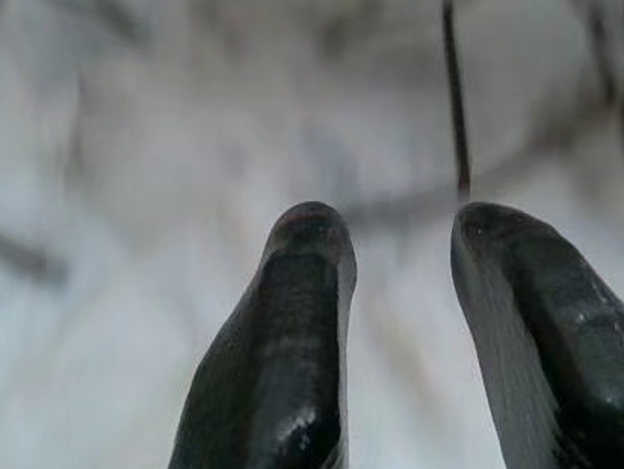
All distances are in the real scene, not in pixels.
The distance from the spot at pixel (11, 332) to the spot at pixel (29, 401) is 9.8 centimetres.
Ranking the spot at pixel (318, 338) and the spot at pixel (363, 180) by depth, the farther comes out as the spot at pixel (363, 180).
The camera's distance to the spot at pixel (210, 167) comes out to 95.3 centimetres.
